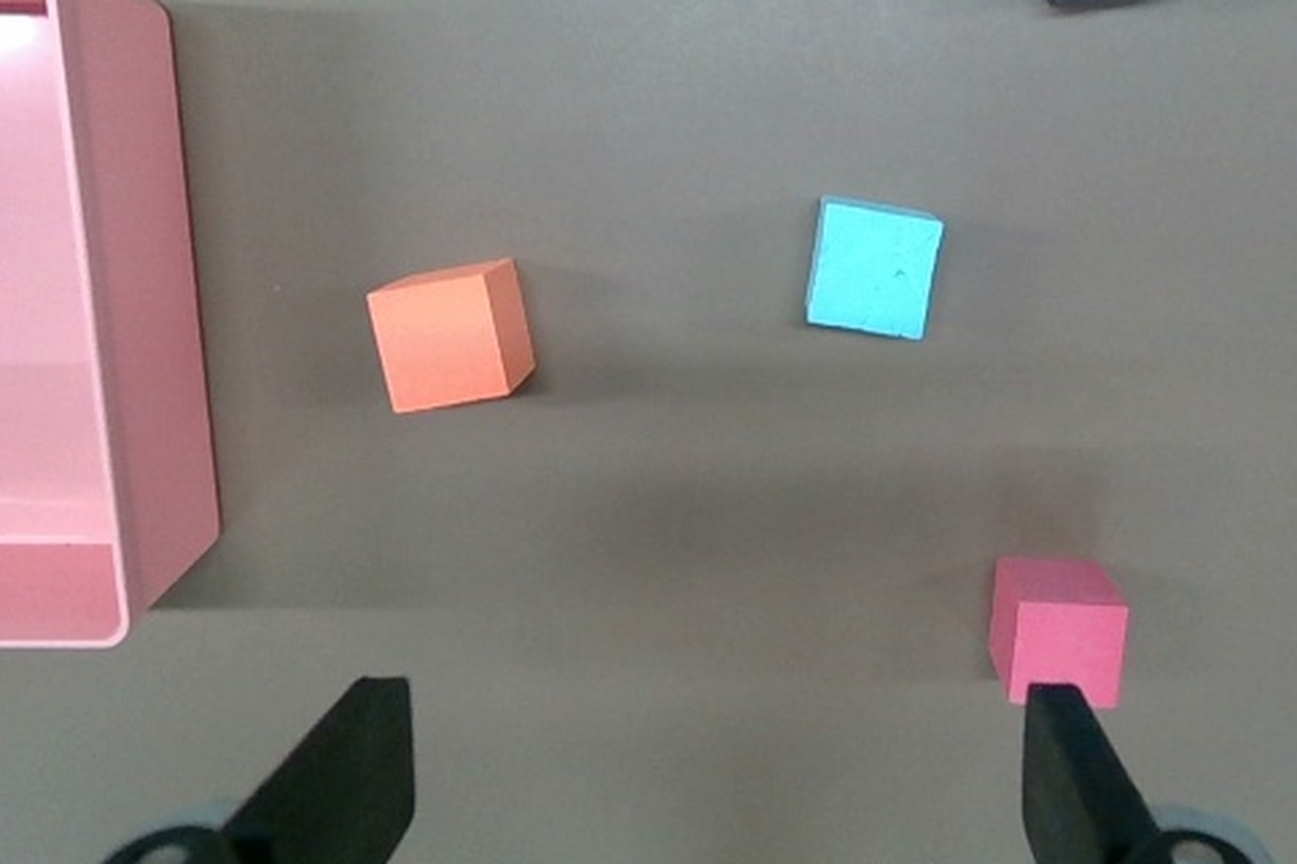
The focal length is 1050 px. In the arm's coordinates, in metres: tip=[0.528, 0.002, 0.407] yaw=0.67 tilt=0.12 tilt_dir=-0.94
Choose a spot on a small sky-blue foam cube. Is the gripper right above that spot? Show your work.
Small sky-blue foam cube: pixel (873, 273)
Where the gripper would land: (773, 272)
Offset right in the picture ≈ 0.050 m
Offset up in the picture ≈ 0.008 m
Picture right, in the arm's axes = (cos(yaw), sin(yaw)) = (cos(0.67), sin(0.67)) = (0.784, 0.621)
Picture up, in the arm's axes = (-sin(yaw), cos(yaw)) = (-0.621, 0.784)
Move = offset right × picture right + offset up × picture up = 0.050 × (0.784, 0.621) + 0.008 × (-0.621, 0.784) = (0.034, 0.037) m
Target = tip + move = (0.528, 0.002) + (0.034, 0.037) = (0.562, 0.039) m
Length of the move = √(0.034² + 0.037²) = 0.050 m
Lined up (within 0.02 m)? 0.050 ≥ 0.02, so no
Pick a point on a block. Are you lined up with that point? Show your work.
Block: pixel (448, 327)
Where the gripper would land: (773, 272)
Offset right in the picture ≈ -0.159 m
Offset up in the picture ≈ -0.014 m
Picture right, in the arm's axes = (cos(yaw), sin(yaw)) = (cos(0.67), sin(0.67)) = (0.784, 0.621)
Picture up, in the arm's axes = (-sin(yaw), cos(yaw)) = (-0.621, 0.784)
Move = offset right × picture right + offset up × picture up = -0.159 × (0.784, 0.621) + (-0.014) × (-0.621, 0.784) = (-0.116, -0.110) m
Target = tip + move = (0.528, 0.002) + (-0.116, -0.110) = (0.412, -0.108) m
Length of the move = √((-0.116)² + (-0.110)²) = 0.160 m
Lined up (within 0.02 m)? 0.160 ≥ 0.02, so no
